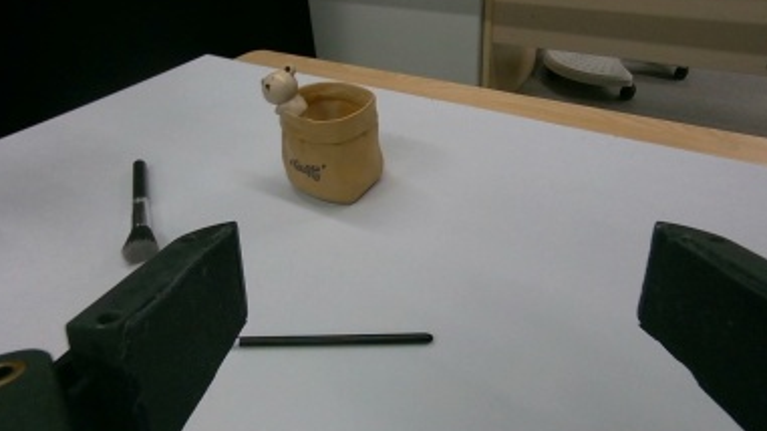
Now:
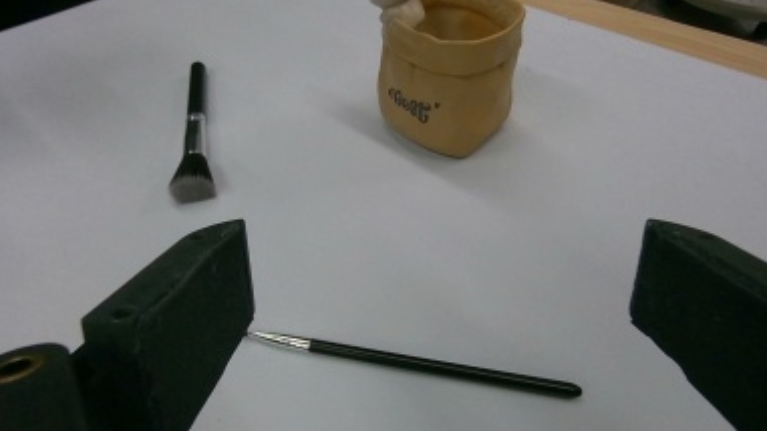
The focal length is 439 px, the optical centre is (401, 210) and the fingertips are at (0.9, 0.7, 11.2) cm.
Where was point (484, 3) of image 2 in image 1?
[349, 94]
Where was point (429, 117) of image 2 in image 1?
[320, 176]
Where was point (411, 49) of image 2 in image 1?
[298, 129]
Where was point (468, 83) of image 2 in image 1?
[341, 148]
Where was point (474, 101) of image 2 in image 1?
[349, 160]
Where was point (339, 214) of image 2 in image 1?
[259, 253]
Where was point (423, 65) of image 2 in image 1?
[309, 139]
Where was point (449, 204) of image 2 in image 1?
[343, 236]
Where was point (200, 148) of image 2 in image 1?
[145, 221]
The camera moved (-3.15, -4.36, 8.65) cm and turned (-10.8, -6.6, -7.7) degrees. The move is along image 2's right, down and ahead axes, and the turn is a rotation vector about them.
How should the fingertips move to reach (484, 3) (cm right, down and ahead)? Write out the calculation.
Same point in image 1: (349, 94)
Lens distortion: small
With the camera's turn undone = (349, 94) rotated by (10.8, 6.6, 7.7) degrees = (421, -2)
Shift in x = 421 − 484 = -63 px
Pixels from centre = 421 − 401 = 20 px
Depth = (focal length × move right − pixels from centre × move ahead) ÷ shift = (439 × (-3.15) − 20 × 8.65) ÷ (-63) = (-1382.85 − 173) ÷ (-63) = -1555.85 ÷ (-63) = 24.7 cm
Right of the camera = (x − centre x) × depth ÷ focal length = (484 − 401) × 24.7 ÷ 439 = 4.7 cm
Down from the camera = (y − centre y) × depth ÷ focal length = (3 − 210) × 24.7 ÷ 439 = -11.6 cm
From the fingertips = (right, down, depth) − fingertips = (4.7, -11.6, 24.7) − (0.9, 0.7, 11.2) = (3.8, -12.3, 13.5) cm
Between the fingers? no
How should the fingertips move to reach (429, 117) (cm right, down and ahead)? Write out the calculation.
Same point in image 1: (320, 176)
Lens distortion: small
With the camera's turn undone = (320, 176) rotated by (10.8, 6.6, 7.7) degrees = (381, 84)
Shift in x = 381 − 429 = -48 px
Pixels from centre = 381 − 401 = -20 px
Depth = (focal length × move right − pixels from centre × move ahead) ÷ shift = (439 × (-3.15) − (-20) × 8.65) ÷ (-48) = (-1382.85 − (-173)) ÷ (-48) = -1209.85 ÷ (-48) = 25.2 cm
Right of the camera = (x − centre x) × depth ÷ focal length = (429 − 401) × 25.2 ÷ 439 = 1.6 cm
Down from the camera = (y − centre y) × depth ÷ focal length = (117 − 210) × 25.2 ÷ 439 = -5.3 cm
From the fingertips = (right, down, depth) − fingertips = (1.6, -5.3, 25.2) − (0.9, 0.7, 11.2) = (0.7, -6.0, 14.0) cm
Between the fingers? no
